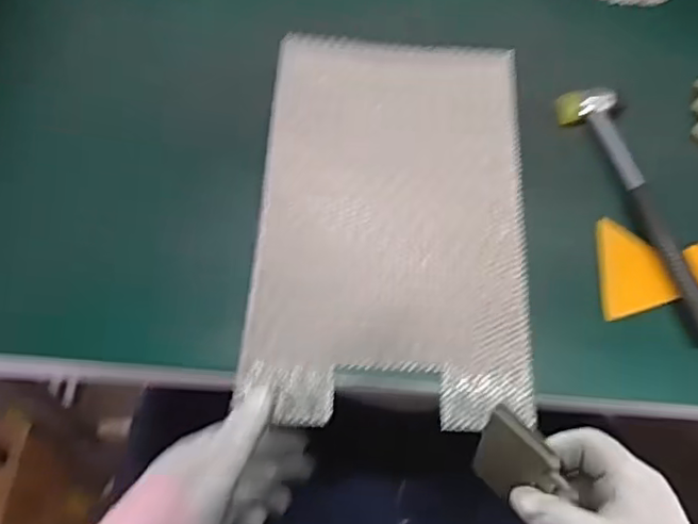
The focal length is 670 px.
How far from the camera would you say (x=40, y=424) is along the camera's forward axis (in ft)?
3.332

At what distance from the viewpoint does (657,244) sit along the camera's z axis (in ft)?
1.659

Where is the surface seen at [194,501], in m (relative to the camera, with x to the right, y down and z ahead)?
(-0.087, 0.134, 0.384)

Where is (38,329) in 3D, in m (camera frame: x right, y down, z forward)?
(-0.395, 0.086, 0.883)

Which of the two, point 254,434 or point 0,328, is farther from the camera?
point 0,328

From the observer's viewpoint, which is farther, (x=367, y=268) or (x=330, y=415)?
(x=367, y=268)

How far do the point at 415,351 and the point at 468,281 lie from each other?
6.9cm

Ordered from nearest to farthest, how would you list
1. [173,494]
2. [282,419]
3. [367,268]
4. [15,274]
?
[173,494] → [282,419] → [367,268] → [15,274]

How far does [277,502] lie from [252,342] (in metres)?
0.105

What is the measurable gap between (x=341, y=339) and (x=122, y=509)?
176 millimetres

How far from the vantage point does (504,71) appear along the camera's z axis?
1.894 feet

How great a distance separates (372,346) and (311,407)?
0.061 metres

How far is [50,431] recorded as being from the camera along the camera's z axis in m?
1.027

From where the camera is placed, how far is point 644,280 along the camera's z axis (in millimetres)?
496

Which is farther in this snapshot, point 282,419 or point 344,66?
point 344,66

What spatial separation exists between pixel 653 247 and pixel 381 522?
29.0cm

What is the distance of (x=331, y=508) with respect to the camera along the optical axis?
44.5 centimetres

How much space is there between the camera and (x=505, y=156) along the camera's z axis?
54.4 centimetres

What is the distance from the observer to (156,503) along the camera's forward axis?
1.236 ft

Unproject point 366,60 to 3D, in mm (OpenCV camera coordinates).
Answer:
(16, -178, 592)

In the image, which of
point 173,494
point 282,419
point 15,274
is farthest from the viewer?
point 15,274

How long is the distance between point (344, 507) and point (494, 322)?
16.5 cm

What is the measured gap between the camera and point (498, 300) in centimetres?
49.0
